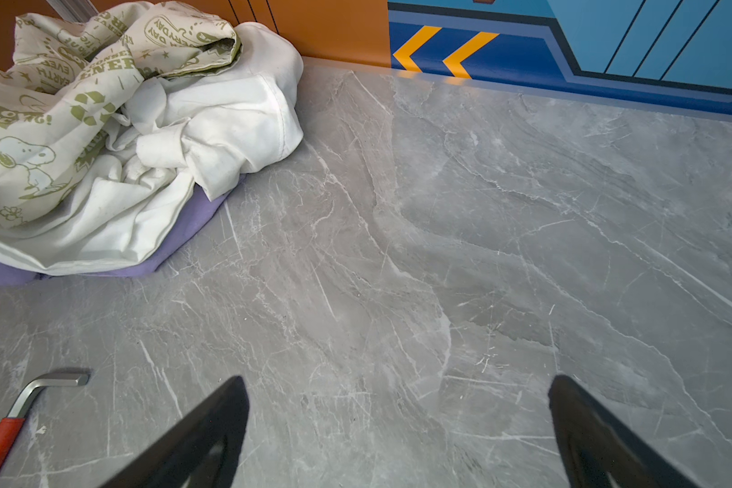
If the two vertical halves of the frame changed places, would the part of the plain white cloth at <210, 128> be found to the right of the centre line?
yes
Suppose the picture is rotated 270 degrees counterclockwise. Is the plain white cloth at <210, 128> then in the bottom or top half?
top
